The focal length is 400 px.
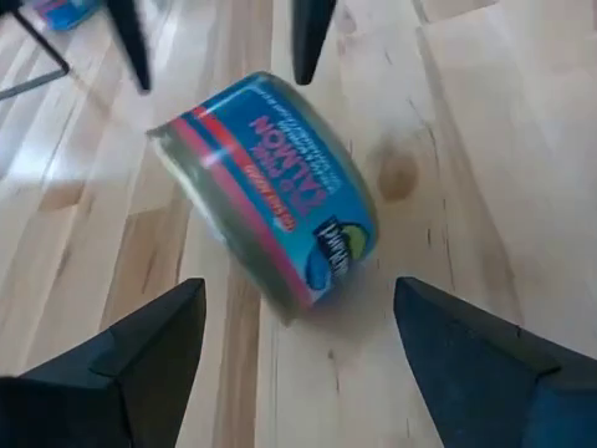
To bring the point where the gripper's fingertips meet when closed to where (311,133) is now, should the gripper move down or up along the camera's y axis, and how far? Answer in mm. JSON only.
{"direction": "up", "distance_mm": 46}

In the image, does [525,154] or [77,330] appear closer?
[525,154]

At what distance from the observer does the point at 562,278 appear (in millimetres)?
145

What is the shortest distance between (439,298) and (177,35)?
318 millimetres

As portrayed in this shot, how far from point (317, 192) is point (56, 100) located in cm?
32.7

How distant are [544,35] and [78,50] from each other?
0.382m

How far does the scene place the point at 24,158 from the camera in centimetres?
30.5

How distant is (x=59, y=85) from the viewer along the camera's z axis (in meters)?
0.351

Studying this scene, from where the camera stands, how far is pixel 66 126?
1.013 ft

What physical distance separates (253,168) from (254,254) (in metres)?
0.024

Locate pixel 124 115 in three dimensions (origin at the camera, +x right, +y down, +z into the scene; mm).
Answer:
(-129, -81, 289)

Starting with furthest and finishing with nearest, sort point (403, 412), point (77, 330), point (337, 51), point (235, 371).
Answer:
point (337, 51)
point (77, 330)
point (235, 371)
point (403, 412)

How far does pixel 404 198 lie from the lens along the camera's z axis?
18.1 centimetres

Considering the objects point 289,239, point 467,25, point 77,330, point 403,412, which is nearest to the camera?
point 289,239

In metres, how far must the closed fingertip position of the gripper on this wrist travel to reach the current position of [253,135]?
0.047

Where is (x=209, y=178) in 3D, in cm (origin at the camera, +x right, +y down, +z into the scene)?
(-2.4, -1.2, 10.8)

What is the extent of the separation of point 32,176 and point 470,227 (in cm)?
29.8

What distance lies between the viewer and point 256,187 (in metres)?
0.109

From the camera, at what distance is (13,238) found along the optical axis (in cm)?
25.6

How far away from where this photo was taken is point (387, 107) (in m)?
0.212

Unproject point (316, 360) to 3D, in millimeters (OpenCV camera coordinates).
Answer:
(7, 52, 156)

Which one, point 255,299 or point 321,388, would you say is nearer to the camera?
point 321,388

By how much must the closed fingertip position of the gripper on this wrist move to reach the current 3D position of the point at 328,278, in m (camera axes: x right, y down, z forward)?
(0.007, -0.003, 0.017)

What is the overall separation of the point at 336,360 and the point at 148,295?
100 mm

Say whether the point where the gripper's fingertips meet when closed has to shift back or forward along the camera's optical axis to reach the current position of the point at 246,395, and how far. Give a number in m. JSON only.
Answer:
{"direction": "forward", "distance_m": 0.047}

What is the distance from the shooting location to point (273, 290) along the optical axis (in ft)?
0.390

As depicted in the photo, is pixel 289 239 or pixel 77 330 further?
pixel 77 330
